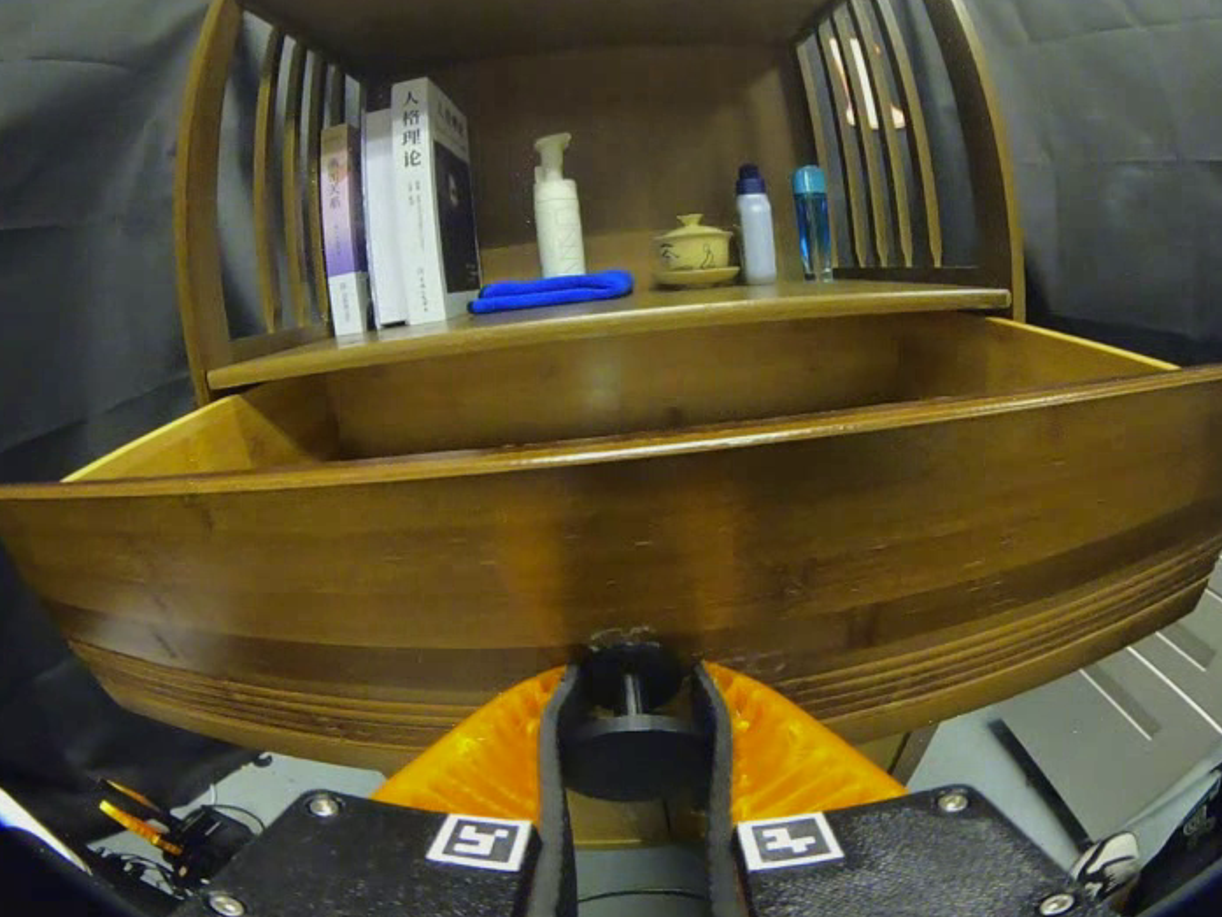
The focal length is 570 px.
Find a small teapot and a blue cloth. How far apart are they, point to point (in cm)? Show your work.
Small teapot: at (695, 249), depth ≈ 51.8 cm
Blue cloth: at (551, 291), depth ≈ 49.3 cm
Offset in the image plane ≈ 14.3 cm
Depth offset = 51.8 - 49.3 = 2.5 cm
Straight-line distance = √(offset in the image plane² + depth offset²) = √(14.3² + 2.5²) = 14.5 cm
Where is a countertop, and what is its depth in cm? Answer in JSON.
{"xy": [866, 297], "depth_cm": 31.1}
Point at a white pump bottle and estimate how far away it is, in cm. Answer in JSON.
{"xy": [556, 209], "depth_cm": 51.1}
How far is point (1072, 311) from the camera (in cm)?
87.6
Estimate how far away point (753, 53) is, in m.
0.548
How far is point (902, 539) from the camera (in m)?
0.145
